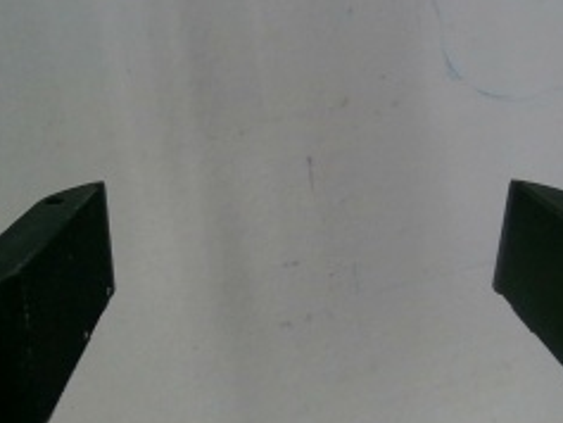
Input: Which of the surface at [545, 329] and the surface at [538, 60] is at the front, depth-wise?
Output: surface at [545, 329]
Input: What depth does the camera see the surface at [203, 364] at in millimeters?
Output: 224
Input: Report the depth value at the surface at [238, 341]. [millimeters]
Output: 224
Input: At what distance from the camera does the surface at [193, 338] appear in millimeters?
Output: 220
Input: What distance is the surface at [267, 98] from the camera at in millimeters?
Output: 203
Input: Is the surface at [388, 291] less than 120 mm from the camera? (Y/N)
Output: N
